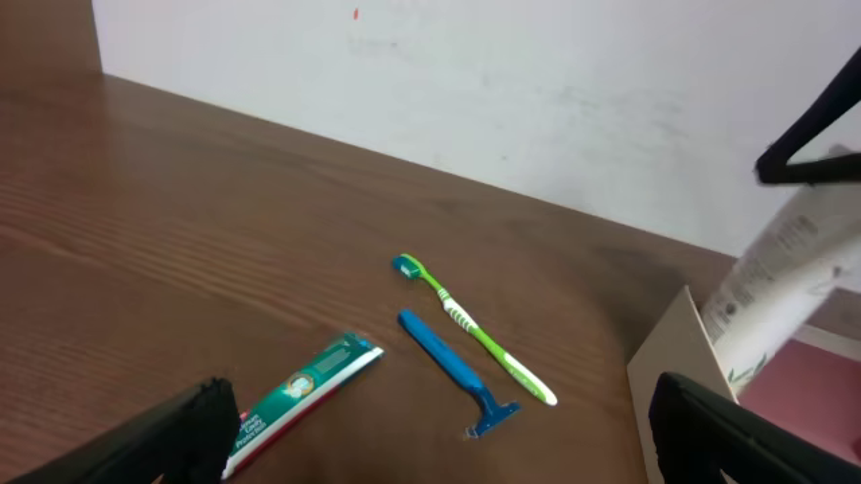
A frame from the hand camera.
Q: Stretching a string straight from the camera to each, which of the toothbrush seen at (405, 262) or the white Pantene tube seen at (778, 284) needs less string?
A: the white Pantene tube
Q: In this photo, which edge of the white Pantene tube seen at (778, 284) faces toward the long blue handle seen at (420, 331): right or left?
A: left
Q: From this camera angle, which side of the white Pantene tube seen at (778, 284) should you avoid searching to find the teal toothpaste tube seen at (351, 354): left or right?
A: right
